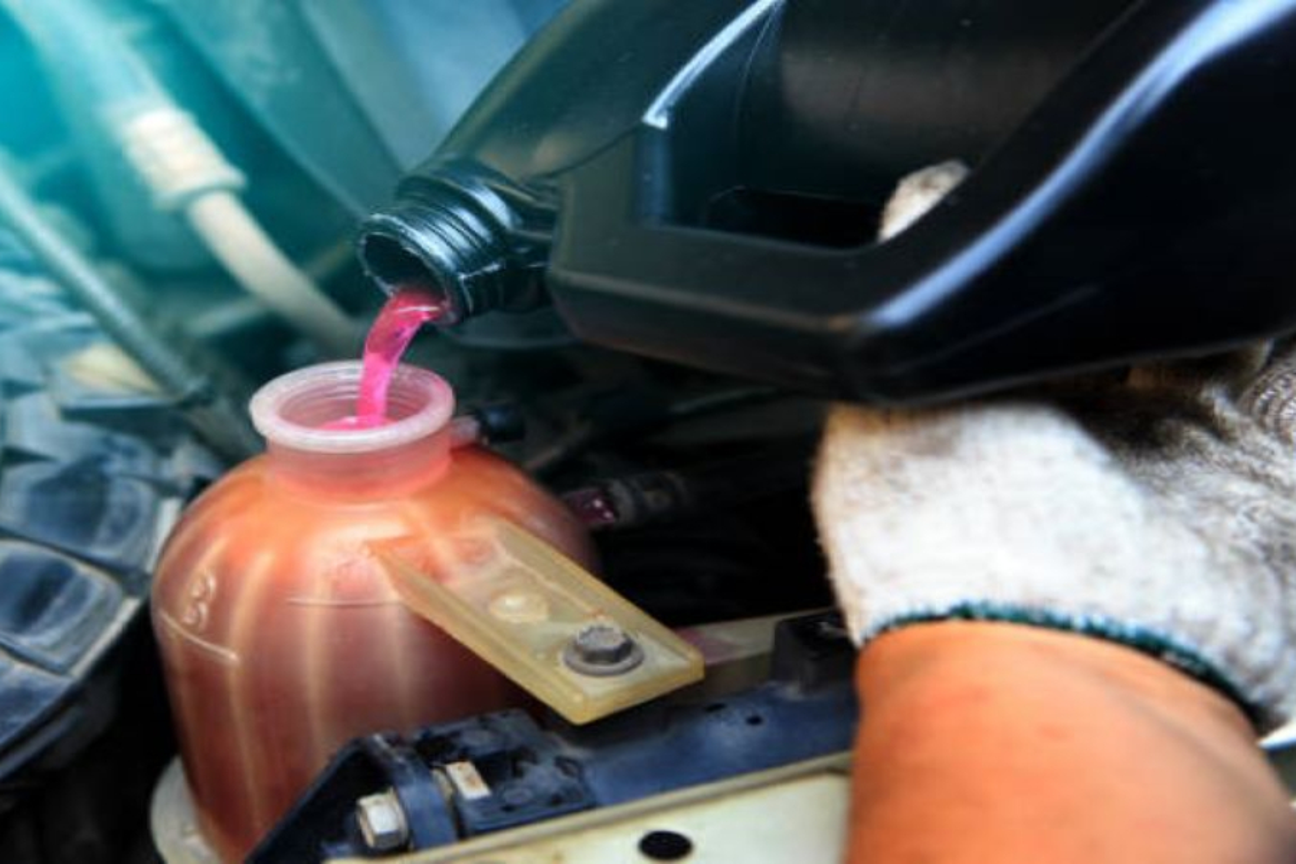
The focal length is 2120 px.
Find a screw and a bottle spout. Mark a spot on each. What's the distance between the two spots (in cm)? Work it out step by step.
Screw: pixel (602, 651), depth ≈ 46.1 cm
Bottle spout: pixel (451, 246), depth ≈ 47.7 cm
Offset across the image ≈ 9.6 cm
Depth offset = 47.7 − 46.1 = 1.6 cm
Straight-line distance = √(offset across the image² + depth offset²) = √(9.6² + 1.6²) = 9.7 cm
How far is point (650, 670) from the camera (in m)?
0.460
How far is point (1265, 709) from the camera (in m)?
0.386
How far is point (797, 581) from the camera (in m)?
0.632
